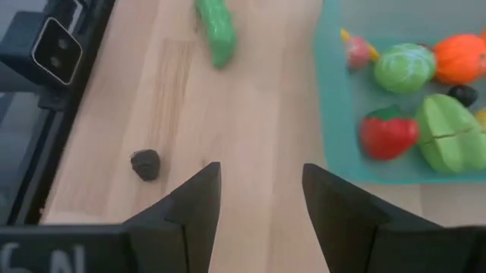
In relation to the pink round fruit at (358, 56), is the dark ball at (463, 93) right or left in the image? Format: JSON

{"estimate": "right"}

Should the gripper go down or up in the frame to widen its gap from the pink round fruit at (358, 56)? Format: JSON

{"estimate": "down"}

